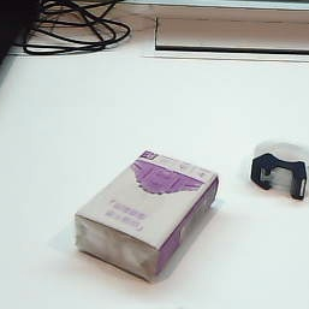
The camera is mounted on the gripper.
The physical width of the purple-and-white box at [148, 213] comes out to 58 millimeters.
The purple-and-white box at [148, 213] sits 298 millimeters from the camera.
